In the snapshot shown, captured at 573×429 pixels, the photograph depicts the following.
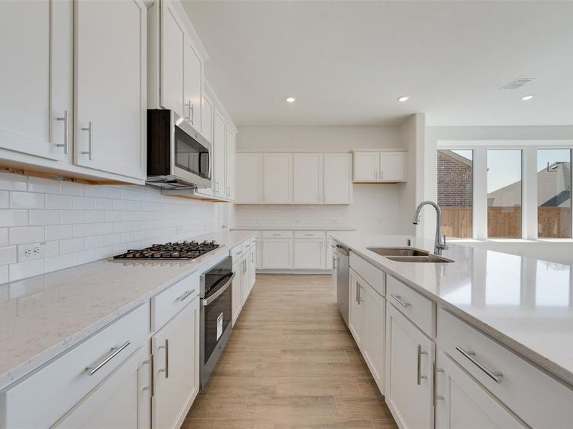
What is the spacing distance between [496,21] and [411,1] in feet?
2.99

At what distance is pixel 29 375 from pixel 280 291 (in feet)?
11.7

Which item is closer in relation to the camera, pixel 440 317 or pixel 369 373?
pixel 440 317

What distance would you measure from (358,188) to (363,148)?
2.62 feet

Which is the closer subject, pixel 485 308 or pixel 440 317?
pixel 485 308

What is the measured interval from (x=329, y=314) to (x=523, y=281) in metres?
2.21

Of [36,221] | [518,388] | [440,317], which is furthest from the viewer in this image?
[36,221]

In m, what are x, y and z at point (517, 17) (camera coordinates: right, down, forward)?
(2.09, -1.79, 2.41)

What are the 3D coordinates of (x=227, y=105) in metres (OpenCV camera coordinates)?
(-0.97, -1.79, 4.44)

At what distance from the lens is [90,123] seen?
109 centimetres

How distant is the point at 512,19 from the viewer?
2.44m

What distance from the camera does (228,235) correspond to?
133 inches

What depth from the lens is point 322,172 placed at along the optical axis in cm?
515

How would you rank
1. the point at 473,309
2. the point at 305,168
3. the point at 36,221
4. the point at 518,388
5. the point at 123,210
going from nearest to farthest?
the point at 518,388
the point at 473,309
the point at 36,221
the point at 123,210
the point at 305,168

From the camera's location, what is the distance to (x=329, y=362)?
6.88 feet

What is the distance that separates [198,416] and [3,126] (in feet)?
5.39

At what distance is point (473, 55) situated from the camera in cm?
299

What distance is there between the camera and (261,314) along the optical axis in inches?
121

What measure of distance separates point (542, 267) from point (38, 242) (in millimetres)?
2406

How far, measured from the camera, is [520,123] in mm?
5222

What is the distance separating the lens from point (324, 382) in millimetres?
1866

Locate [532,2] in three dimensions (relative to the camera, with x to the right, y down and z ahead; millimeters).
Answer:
(2075, -1791, 2246)

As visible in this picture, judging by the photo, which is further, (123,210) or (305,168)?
(305,168)
